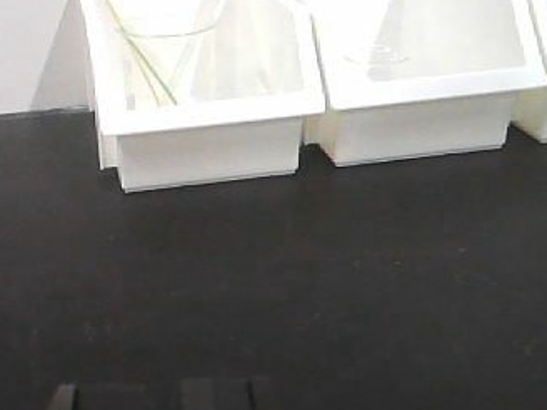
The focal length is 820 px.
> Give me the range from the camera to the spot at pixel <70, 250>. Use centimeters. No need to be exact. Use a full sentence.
The spot at pixel <70, 250> appears at a camera distance of 52cm.
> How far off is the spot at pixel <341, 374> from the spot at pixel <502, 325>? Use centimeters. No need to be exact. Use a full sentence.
The 3D distance between the spot at pixel <502, 325> and the spot at pixel <341, 374> comes to 10cm.
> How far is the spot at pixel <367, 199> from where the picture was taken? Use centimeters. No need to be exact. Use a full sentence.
The depth of the spot at pixel <367, 199> is 58cm.
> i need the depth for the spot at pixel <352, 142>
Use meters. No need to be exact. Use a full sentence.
Looking through the camera, the spot at pixel <352, 142> is about 0.63m away.
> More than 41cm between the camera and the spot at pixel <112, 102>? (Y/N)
Y
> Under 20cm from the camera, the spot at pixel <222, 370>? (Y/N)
N
